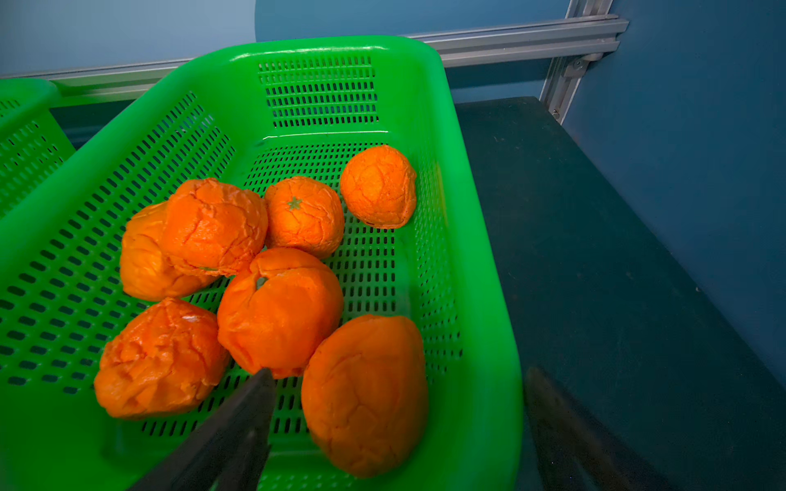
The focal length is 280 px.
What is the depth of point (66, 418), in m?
0.159
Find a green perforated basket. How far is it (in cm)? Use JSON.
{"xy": [263, 113], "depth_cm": 31.9}
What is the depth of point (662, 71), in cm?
27.6
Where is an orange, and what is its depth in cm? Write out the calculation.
Pixel: (364, 394)
Edge pixels: (302, 402), (427, 390)
Apparent size = √((427 − 302)² + (402 − 390)²) = 126 px
Physical size ≈ 5.8 cm
Distance = focal length × physical size ÷ apparent size = 280 × 5.8 ÷ 126 = 12.9 cm
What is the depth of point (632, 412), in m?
0.174
